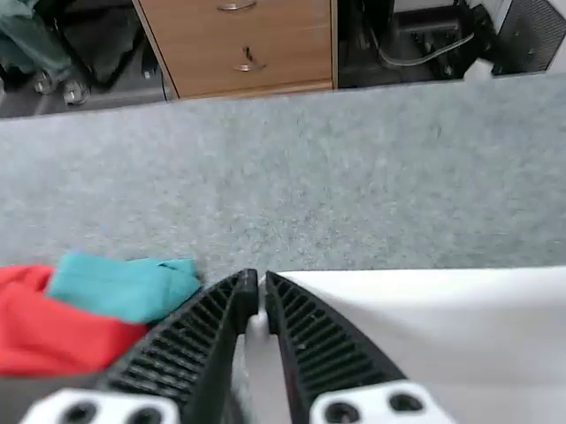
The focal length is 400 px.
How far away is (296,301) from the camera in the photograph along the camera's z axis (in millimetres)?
116

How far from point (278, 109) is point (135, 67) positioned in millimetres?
1449

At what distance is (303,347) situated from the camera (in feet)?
0.32

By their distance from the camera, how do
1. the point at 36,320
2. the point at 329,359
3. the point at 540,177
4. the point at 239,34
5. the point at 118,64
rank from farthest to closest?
the point at 118,64 → the point at 239,34 → the point at 540,177 → the point at 36,320 → the point at 329,359

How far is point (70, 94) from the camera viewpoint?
1.67m

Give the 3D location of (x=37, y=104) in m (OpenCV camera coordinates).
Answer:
(-0.974, -0.433, 1.669)

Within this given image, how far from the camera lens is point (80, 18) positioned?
74.25 inches

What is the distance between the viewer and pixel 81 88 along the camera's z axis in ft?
5.49

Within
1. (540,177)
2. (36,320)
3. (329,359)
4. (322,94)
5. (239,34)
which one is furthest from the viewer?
(239,34)

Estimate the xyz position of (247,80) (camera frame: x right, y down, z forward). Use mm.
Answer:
(-84, -410, 1283)

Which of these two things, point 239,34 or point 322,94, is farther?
point 239,34

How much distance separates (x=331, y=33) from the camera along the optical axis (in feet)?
3.68

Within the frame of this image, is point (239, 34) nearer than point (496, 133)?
No

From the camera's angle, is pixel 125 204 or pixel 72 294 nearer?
pixel 72 294

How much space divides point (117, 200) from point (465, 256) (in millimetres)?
328

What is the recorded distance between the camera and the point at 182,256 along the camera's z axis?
364 millimetres

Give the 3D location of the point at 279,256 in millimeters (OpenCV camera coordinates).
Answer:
(5, 41, 351)

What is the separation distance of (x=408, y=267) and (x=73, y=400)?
0.972 ft

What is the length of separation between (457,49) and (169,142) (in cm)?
110.9

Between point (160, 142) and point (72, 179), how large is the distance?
100 mm

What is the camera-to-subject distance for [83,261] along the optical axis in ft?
1.07

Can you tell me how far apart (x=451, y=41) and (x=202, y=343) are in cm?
143.3

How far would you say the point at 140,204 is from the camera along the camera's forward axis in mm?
402
